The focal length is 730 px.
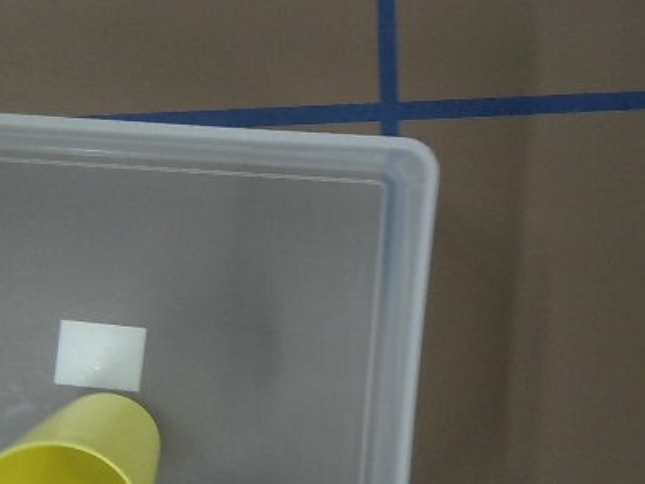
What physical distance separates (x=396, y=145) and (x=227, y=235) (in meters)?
0.136

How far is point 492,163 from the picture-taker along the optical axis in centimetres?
38.8

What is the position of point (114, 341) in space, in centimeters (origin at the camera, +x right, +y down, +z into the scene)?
(-10.9, 5.2, 40.1)

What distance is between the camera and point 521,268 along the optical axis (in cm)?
39.1

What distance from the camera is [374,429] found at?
39.7 centimetres

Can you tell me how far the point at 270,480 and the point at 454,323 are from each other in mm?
129

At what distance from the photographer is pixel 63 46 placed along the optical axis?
1.291ft

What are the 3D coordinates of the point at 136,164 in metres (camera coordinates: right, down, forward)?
(-0.097, -0.041, 0.394)

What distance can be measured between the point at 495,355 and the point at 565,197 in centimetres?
9.4

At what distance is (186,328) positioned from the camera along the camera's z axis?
39.9 centimetres

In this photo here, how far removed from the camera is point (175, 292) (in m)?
0.398

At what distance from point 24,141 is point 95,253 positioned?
67 mm

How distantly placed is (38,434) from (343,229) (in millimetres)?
171

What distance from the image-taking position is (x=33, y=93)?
0.396 metres

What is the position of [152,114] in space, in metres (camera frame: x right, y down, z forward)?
(-0.089, -0.067, 0.394)

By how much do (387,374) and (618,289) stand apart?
0.443 feet

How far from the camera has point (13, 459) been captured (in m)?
0.340

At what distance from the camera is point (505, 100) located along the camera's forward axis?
38.6 cm
